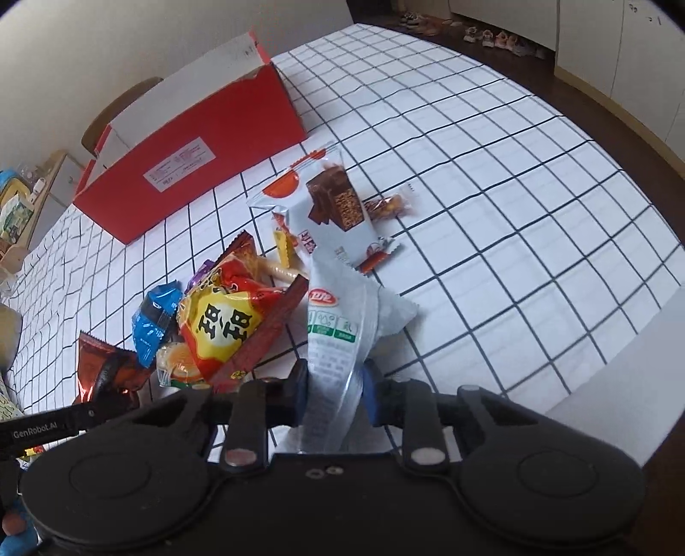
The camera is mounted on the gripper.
Q: please estimate depth for the spot at pixel column 501, row 478
Report lengths in centimetres. Round it.
A: 5
Q: What's the camera's distance to the spot at pixel column 475, row 120? Report lengths in centimetres. Round it.
A: 27
Q: Camera-to-spot at pixel column 94, row 367 range? Report lengths in centimetres. Round it.
A: 20
Q: Now determine: the spot at pixel column 363, row 211 or the spot at pixel column 329, row 427, which is farther from the camera?
A: spot at pixel column 363, row 211
Q: How far is the spot at pixel column 94, row 367 to the spot at pixel column 329, row 427? Report lengths in centimetres. Round it.
A: 20
